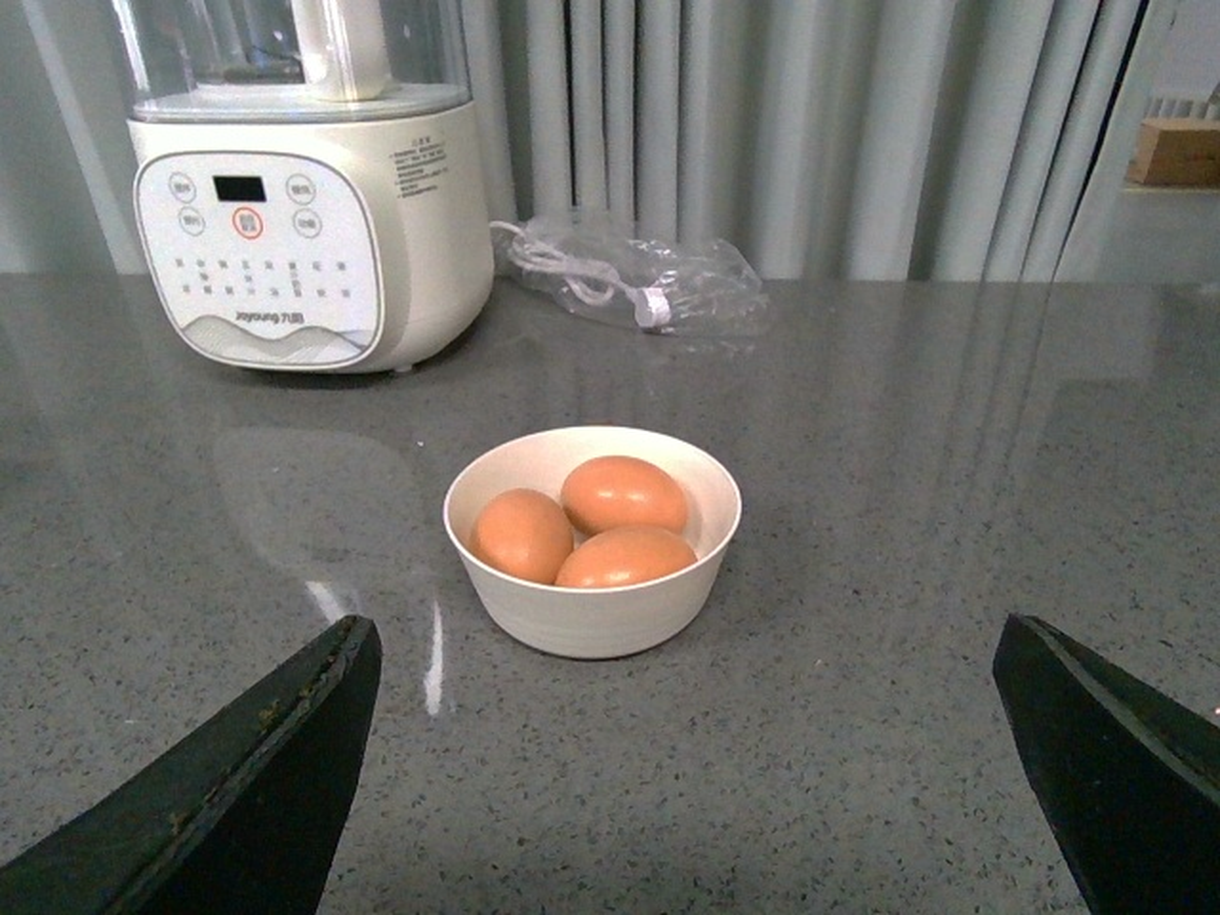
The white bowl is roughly 11 cm across.
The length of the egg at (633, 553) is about 5 cm.
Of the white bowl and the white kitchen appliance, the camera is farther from the white kitchen appliance.
